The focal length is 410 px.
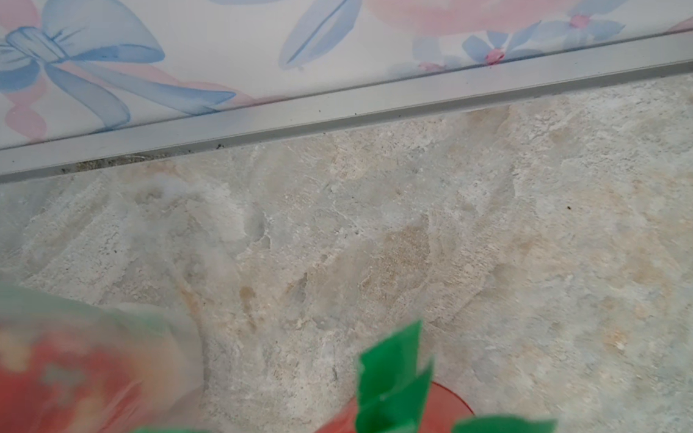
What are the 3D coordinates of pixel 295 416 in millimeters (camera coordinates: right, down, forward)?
(-32, 122, 270)

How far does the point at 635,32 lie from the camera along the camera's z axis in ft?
0.899

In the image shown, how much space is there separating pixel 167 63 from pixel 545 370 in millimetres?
312

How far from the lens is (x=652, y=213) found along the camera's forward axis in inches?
9.36

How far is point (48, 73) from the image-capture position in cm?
31.0

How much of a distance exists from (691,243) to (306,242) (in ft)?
0.815

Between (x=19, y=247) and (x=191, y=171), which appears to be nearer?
(x=191, y=171)

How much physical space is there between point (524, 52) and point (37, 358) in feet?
1.082

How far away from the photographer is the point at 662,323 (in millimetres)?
224

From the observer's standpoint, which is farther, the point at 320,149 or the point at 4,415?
the point at 320,149

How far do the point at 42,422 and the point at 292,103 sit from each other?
23.2cm

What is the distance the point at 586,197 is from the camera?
0.820 feet

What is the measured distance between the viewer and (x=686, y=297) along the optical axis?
223 millimetres

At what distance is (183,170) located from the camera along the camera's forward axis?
331 millimetres

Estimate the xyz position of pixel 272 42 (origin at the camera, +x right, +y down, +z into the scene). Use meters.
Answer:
(-0.046, -0.106, 0.282)

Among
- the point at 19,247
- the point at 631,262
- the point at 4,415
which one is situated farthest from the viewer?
the point at 19,247

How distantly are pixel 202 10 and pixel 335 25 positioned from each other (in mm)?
78

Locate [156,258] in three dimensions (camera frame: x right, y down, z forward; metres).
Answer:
(-0.136, 0.029, 0.320)

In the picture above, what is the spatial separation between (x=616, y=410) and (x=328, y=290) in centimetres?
19.2

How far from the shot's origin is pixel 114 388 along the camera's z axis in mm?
225

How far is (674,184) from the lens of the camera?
238 millimetres

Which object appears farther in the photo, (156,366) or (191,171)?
(191,171)

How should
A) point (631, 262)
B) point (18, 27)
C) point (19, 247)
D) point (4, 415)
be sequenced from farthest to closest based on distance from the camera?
point (19, 247)
point (18, 27)
point (631, 262)
point (4, 415)
